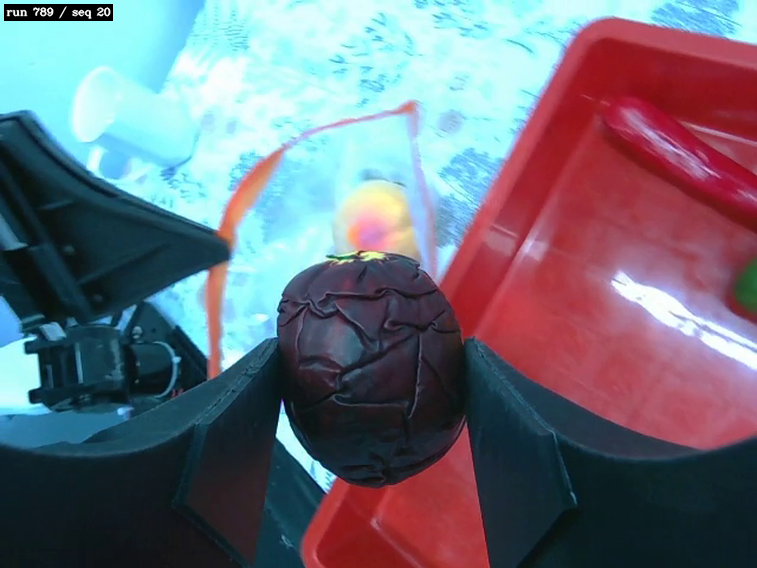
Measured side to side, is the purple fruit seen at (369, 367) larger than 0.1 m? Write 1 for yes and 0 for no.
0

